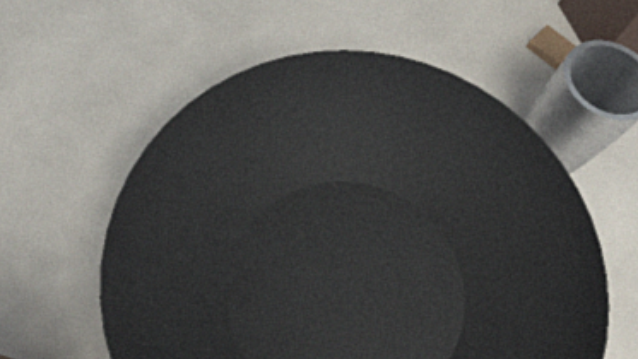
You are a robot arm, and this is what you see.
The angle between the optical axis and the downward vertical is 26 degrees.
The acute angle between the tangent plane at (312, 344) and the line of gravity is 90 degrees.
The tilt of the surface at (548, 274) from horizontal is 53 degrees.
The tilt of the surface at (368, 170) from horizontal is 39 degrees.
